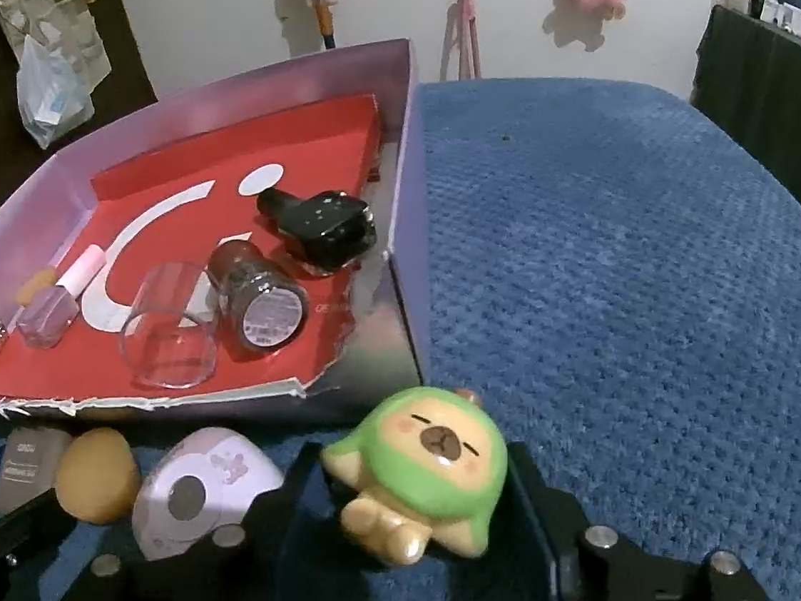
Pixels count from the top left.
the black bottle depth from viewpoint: 17.6 cm
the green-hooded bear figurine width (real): 4.0 cm
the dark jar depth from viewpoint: 14.6 cm
